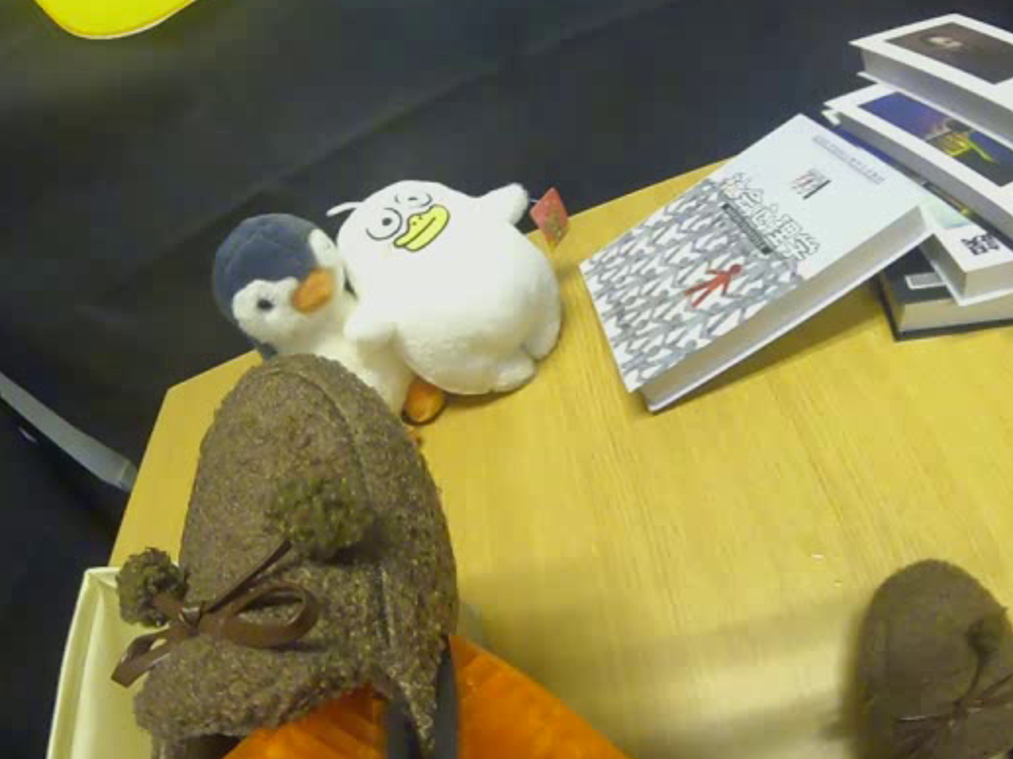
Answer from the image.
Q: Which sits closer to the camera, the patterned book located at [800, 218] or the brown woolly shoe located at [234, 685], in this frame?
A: The brown woolly shoe
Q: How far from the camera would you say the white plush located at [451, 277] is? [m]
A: ~0.452 meters
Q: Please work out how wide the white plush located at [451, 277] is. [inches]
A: ~5.8 inches
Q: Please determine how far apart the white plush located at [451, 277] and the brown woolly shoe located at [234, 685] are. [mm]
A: ~384 millimeters
